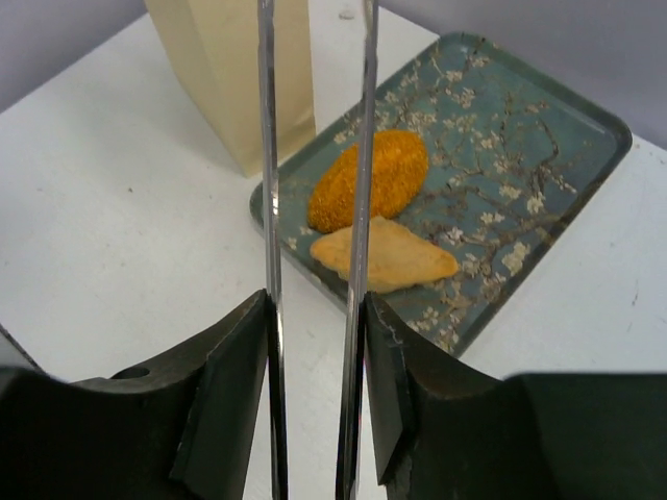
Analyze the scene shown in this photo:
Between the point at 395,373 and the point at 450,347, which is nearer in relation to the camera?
the point at 395,373

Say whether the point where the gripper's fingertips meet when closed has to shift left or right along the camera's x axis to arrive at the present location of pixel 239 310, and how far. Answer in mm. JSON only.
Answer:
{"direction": "left", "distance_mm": 22}

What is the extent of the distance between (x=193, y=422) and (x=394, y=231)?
377mm

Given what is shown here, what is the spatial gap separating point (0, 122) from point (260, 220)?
0.419 meters

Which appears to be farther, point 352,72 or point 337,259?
point 352,72

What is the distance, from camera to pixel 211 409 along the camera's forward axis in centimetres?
7.9

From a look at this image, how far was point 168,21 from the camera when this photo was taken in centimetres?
42.3

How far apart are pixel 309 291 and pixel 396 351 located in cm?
38.0

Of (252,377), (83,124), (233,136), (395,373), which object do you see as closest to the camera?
(395,373)

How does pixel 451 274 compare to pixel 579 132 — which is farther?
pixel 579 132

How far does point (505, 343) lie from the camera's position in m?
0.441

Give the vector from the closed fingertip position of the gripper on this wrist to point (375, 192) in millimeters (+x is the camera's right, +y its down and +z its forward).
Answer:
(53, -87, 303)

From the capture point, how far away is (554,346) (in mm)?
439

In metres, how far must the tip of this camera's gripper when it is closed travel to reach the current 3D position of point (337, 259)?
0.273

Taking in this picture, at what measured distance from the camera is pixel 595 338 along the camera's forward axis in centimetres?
44.2

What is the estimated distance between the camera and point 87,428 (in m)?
0.045

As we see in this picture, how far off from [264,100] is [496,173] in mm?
302

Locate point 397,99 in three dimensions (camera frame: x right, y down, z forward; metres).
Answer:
(0.090, -0.222, 0.576)

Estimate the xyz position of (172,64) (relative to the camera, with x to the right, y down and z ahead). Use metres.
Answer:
(-0.225, -0.268, 0.564)

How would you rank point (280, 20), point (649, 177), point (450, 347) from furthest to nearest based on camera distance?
point (649, 177), point (450, 347), point (280, 20)

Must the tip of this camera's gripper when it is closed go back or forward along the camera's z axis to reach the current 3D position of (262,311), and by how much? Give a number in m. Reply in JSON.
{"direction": "back", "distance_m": 0.018}

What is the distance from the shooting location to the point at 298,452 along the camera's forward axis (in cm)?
40.0

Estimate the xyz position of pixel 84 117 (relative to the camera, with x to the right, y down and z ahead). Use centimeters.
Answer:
(-35.6, -19.9, 57.8)

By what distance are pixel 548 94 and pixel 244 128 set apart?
0.430m

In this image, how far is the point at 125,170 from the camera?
539mm

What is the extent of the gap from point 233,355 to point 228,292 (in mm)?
386

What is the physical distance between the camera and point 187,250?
490mm
